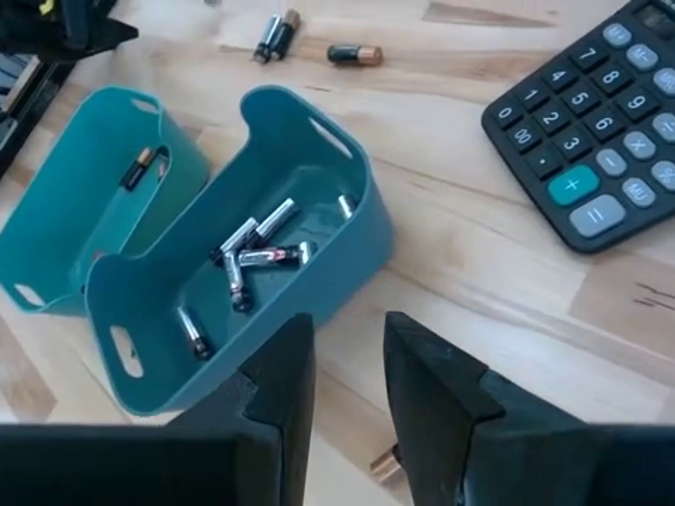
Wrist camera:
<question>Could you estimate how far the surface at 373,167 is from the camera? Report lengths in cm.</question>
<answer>That's 34 cm.</answer>
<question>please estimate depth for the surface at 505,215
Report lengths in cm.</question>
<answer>28 cm or so.</answer>
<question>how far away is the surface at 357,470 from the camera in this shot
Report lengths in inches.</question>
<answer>I'd estimate 10 in.</answer>
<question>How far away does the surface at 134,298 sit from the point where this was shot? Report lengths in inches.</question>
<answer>It's about 13 in away.</answer>
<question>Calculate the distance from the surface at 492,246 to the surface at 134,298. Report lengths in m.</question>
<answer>Close to 0.25 m.</answer>
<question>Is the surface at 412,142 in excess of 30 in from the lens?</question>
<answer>No.</answer>
